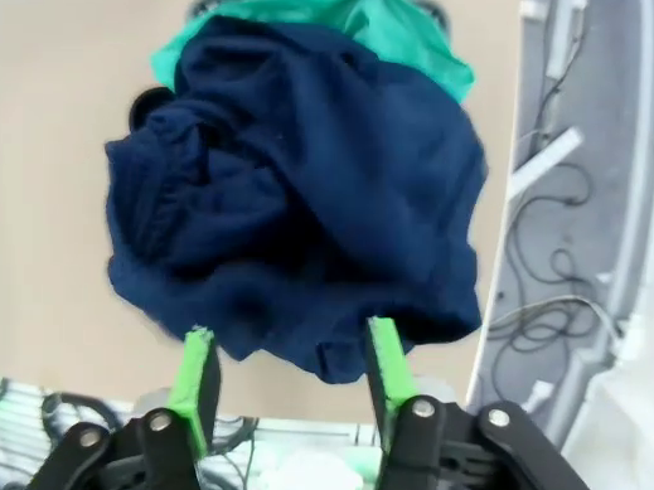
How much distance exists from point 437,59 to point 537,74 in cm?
120.5

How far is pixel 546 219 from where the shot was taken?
4.686ft

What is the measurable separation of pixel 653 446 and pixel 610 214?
80.9 centimetres

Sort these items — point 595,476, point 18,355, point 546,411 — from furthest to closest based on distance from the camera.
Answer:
point 546,411 → point 595,476 → point 18,355

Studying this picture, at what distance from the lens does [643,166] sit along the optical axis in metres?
1.360

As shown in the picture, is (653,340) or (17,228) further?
(653,340)

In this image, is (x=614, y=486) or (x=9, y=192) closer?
(x=9, y=192)

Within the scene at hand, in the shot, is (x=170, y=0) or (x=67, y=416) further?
(x=67, y=416)

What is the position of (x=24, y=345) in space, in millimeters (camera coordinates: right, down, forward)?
(-442, 146, 559)

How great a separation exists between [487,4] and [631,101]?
1.271 metres

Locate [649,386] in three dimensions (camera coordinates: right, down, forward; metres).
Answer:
(1.118, 0.474, 1.250)

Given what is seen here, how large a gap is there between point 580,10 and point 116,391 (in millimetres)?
1649

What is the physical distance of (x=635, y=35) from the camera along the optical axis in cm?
125.6

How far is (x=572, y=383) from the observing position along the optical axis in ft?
5.127

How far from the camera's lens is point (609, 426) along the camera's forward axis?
4.310 feet

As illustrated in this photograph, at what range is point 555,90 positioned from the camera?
1317 millimetres

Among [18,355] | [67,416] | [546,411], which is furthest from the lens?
[546,411]

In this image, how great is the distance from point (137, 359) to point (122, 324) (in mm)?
53

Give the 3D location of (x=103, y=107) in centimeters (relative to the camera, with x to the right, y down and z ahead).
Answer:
(-26.0, -16.3, 47.8)

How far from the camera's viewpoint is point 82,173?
498 millimetres

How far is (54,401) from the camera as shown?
28.69 inches

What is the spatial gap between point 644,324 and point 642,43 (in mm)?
1004

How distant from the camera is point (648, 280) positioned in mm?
1350
